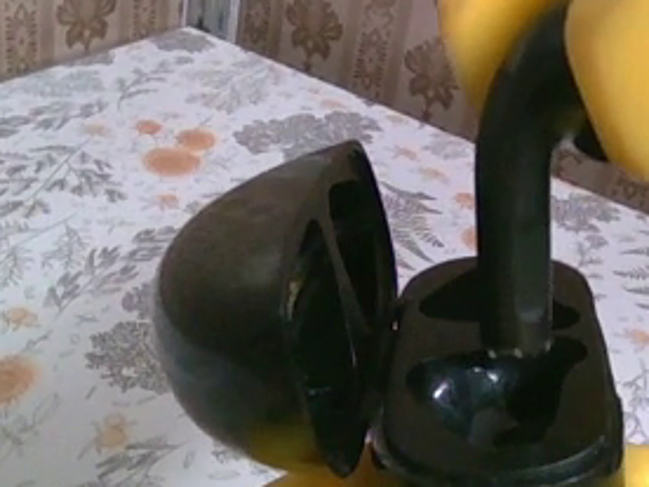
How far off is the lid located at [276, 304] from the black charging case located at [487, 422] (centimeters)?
They're about 2 centimeters apart.
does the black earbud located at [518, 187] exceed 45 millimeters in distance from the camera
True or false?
True.
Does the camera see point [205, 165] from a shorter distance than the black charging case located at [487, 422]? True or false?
False.
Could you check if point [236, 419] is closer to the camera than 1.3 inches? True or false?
False.
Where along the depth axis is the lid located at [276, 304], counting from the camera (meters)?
The depth is 0.07 meters.
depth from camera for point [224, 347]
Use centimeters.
Maybe 8 centimeters.
